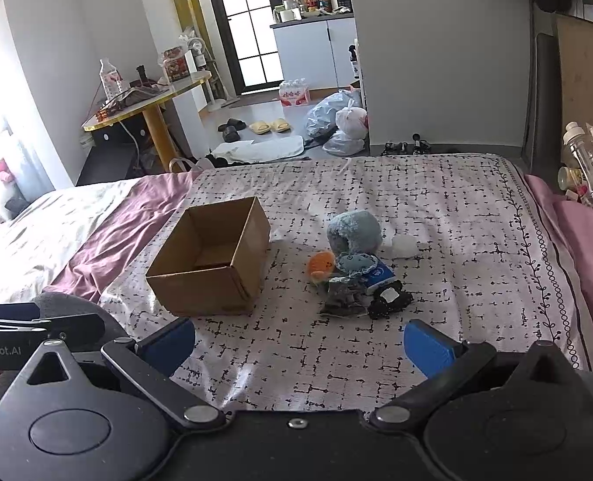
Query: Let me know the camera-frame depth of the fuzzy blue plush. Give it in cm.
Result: 49
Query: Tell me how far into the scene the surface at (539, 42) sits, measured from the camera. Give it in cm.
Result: 51
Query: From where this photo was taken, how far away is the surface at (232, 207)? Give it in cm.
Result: 58
